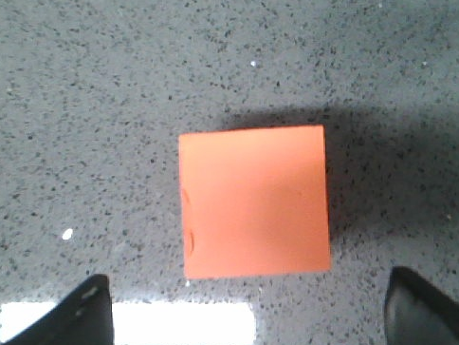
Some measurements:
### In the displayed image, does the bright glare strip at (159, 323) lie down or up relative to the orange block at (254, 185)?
Down.

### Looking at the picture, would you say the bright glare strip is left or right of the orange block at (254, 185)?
Left.

